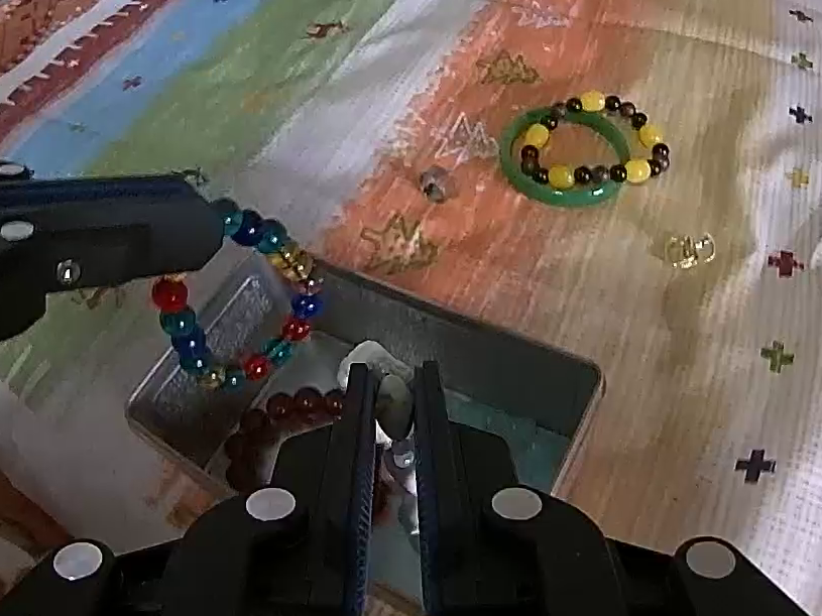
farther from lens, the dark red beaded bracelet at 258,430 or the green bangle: green bangle
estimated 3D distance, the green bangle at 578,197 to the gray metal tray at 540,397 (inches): 5.2
